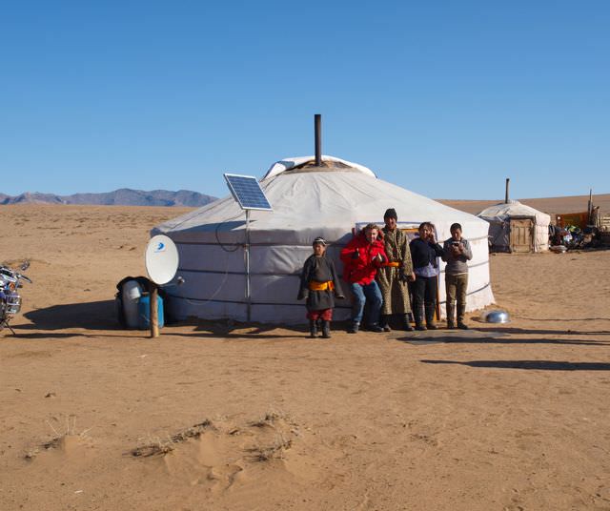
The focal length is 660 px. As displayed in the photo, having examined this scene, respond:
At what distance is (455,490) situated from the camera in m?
3.70

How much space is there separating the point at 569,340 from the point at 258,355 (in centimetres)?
371

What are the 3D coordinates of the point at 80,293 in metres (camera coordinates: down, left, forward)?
(0.73, 4.35, 12.85)

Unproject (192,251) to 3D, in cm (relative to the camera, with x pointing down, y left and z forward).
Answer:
(-6, 166, 975)

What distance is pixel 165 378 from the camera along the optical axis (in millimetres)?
6320

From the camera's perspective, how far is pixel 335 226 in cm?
892

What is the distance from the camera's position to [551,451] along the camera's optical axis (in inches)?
167

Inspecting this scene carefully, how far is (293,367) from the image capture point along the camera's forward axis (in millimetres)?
6691

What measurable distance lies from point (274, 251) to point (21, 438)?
488cm

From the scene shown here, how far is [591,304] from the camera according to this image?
1143 centimetres

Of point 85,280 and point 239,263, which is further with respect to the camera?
point 85,280

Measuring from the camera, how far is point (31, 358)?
7250mm

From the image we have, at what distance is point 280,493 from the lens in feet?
12.1

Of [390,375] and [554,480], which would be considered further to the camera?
[390,375]

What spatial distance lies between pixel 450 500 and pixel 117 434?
7.75ft

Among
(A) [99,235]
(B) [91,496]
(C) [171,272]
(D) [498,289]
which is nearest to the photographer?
(B) [91,496]

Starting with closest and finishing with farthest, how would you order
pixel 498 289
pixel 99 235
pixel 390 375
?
pixel 390 375 < pixel 498 289 < pixel 99 235

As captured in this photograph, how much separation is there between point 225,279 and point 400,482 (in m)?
5.89

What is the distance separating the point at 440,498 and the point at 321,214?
19.8ft

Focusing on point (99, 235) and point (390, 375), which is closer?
point (390, 375)

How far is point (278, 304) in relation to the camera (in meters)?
9.09

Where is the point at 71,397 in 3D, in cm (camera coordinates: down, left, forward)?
(121, 200, 566)

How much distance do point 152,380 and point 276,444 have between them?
2.36 meters
